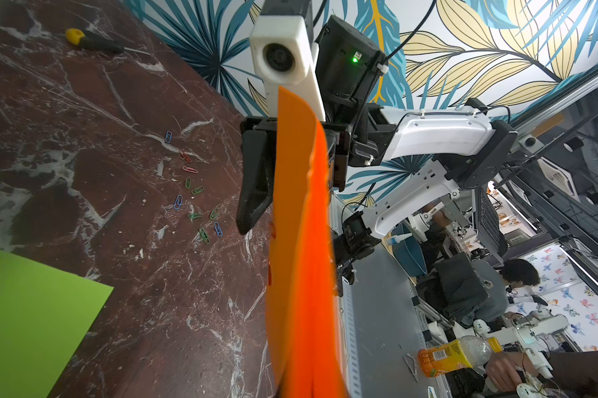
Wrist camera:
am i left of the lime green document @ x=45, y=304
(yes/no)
no
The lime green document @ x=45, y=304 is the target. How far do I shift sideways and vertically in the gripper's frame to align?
25.1 centimetres left, 9.5 centimetres down
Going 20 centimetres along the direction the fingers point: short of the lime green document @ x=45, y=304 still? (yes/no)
no
